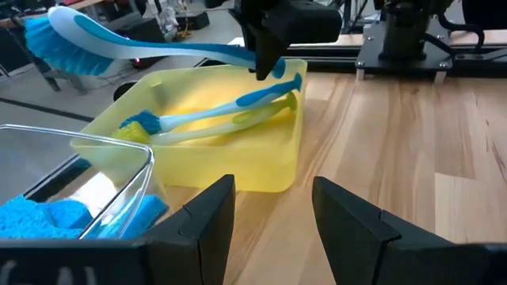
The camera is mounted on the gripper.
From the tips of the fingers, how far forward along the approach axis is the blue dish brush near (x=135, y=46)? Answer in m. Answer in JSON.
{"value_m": 0.156}
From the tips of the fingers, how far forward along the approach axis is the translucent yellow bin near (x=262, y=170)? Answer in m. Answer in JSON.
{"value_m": 0.131}
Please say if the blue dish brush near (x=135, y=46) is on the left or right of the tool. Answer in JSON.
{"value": "left"}
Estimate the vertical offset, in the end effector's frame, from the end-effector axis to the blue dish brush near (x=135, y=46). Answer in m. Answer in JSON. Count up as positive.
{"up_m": 0.060}
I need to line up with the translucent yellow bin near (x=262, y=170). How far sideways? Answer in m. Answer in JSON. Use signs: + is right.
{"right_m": -0.003}
